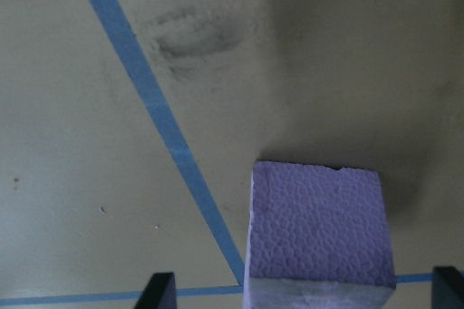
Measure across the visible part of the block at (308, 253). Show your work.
Real size ~ 5.6 cm
Edge pixels: (247, 249), (392, 259)
Size in pixels = sqrt((392 - 247)**2 + (259 - 249)**2) = 145 px
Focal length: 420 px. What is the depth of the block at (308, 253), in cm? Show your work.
Depth = focal length * real size / size in pixels = 420 * 5.6 / 145 = 16.2 cm
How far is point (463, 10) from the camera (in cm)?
14.2
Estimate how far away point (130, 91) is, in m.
0.17
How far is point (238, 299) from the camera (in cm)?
29.4
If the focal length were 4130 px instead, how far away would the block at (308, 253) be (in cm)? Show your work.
Depth = focal length * real size / size in pixels = 4130 * 5.6 / 145 = 159.5 cm
